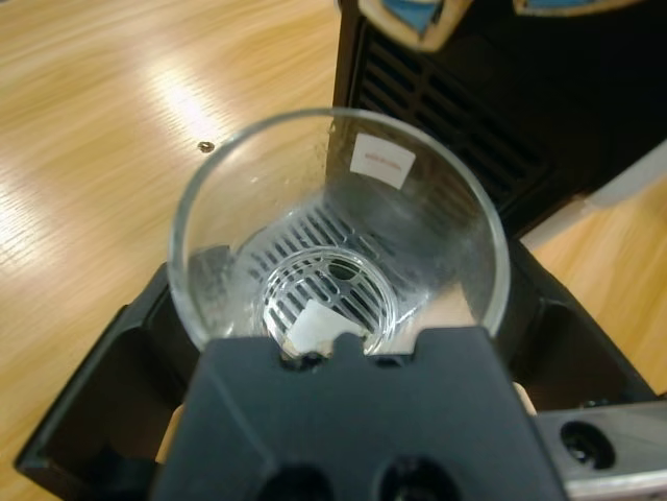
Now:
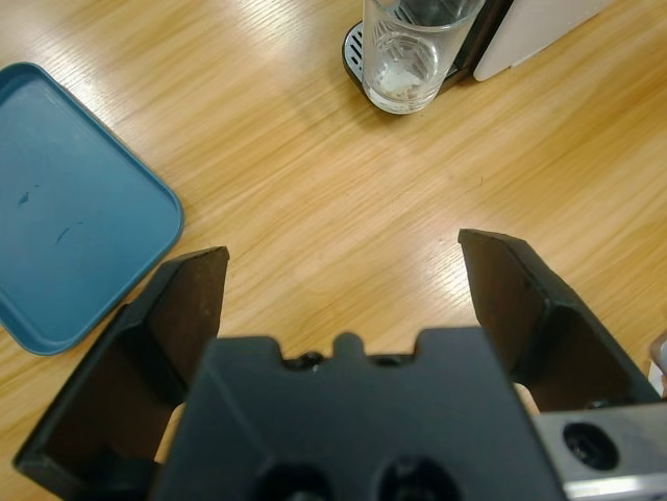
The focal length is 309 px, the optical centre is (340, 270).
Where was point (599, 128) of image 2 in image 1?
[638, 336]
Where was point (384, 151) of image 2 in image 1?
hidden
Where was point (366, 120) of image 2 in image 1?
hidden
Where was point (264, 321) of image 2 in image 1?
out of view
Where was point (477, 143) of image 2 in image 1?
hidden
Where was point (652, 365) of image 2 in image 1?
out of view
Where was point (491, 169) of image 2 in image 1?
hidden
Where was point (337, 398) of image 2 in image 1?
on the gripper
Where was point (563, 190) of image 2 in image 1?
hidden
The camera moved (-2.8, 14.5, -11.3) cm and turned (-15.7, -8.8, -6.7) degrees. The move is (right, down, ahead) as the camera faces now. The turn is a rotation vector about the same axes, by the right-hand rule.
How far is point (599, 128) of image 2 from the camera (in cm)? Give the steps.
Match in image 1: (638, 336)
Lens distortion: small
With the camera's turn undone = (638, 336) rotated by (15.7, 8.8, 6.7) degrees = (724, 296)
Disparity in y = 296 − 128 = 168 px
Pixels from centre = 296 − 270 = 26 px
Depth = (focal length × move down − pixels from centre × move ahead) / disparity = (309 × 14.5 − 26 × (-11.3)) / 168 = (4480.5 − (-293.8)) / 168 = 4774.3 / 168 = 28.4 cm
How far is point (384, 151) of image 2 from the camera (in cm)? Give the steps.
Match in image 1: hidden, so can't triangulate
Estimated depth ≈ 27.2 cm
